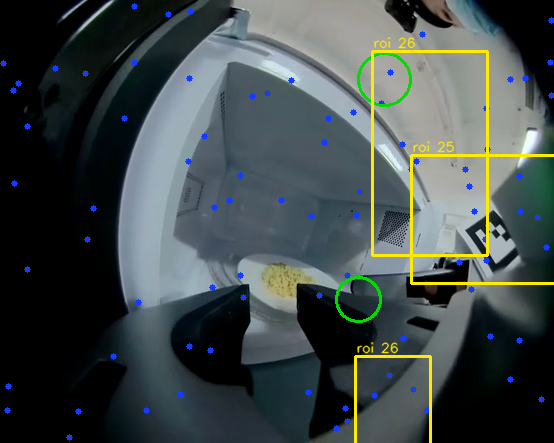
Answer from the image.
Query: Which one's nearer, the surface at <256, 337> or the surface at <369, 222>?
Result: surface at <256, 337>
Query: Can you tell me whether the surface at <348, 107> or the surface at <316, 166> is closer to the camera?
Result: surface at <348, 107>
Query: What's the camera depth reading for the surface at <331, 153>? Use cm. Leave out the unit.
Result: 12.0
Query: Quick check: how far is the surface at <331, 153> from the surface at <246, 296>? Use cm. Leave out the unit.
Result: 15.1
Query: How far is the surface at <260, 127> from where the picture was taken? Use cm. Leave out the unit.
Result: 10.6
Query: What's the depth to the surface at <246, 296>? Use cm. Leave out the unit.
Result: 8.6
